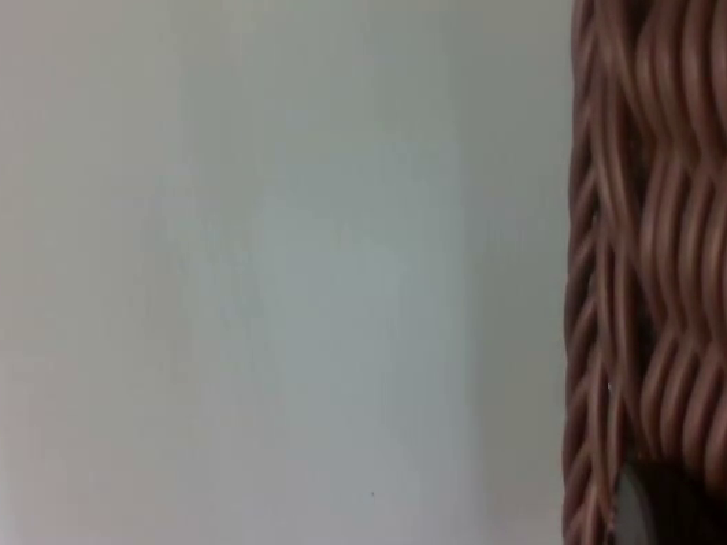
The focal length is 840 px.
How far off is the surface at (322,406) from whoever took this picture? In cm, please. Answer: Maybe 25.7cm.
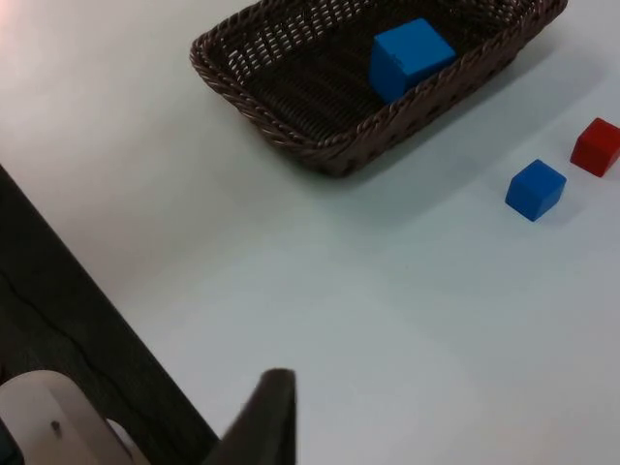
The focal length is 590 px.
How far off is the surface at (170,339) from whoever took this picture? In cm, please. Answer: Maybe 42.9cm.
